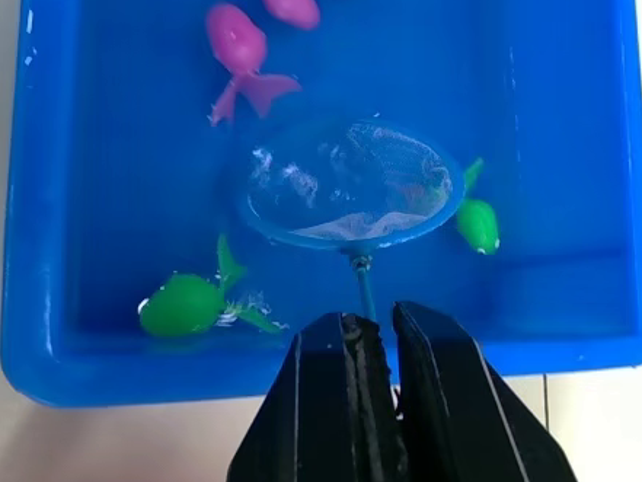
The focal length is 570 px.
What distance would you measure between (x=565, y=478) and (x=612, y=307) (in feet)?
0.522

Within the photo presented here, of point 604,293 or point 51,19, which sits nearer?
point 51,19

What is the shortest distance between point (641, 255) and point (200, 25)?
6.78 inches

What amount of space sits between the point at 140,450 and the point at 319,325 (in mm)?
130

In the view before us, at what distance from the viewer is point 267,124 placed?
7.90 inches

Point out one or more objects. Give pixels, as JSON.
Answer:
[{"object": "net", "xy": [350, 198]}]

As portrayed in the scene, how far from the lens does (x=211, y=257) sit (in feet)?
0.616

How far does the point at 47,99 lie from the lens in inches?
5.19

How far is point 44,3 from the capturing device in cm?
13.6

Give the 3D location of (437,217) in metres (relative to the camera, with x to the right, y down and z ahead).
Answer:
(0.035, -0.007, 0.172)

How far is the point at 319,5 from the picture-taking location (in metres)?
0.218

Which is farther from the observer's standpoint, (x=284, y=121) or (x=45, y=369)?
(x=284, y=121)

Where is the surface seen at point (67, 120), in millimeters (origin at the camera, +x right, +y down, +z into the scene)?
(-58, -27, 134)

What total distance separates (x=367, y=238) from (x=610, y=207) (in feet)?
0.330

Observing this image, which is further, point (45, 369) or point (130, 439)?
point (130, 439)

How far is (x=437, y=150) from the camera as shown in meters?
0.195

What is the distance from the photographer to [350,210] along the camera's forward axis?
17.9 cm

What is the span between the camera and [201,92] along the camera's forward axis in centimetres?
19.5
